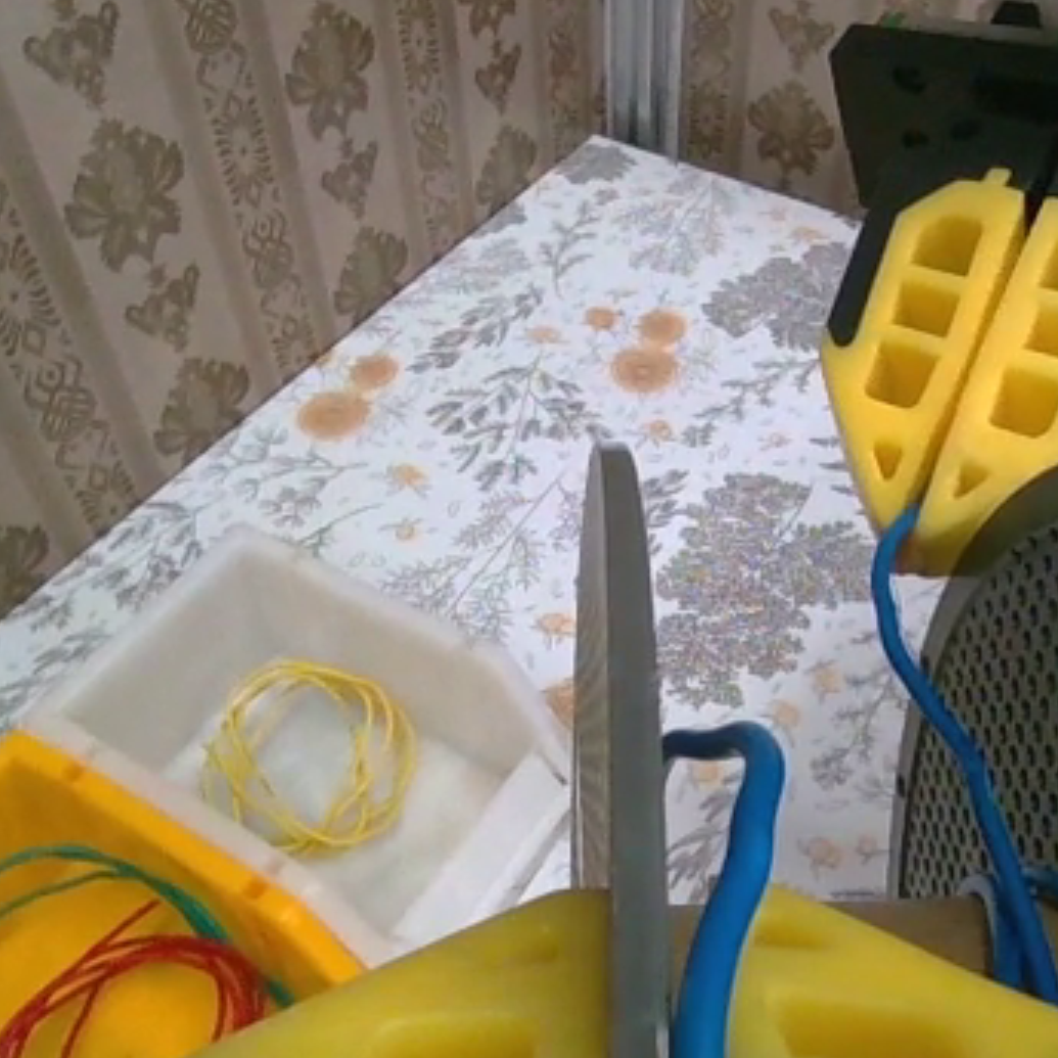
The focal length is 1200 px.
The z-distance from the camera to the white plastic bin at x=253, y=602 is 52.4 cm.
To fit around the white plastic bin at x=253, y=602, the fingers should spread 11.5 cm.
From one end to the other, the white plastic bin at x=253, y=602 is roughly 19.0 cm.
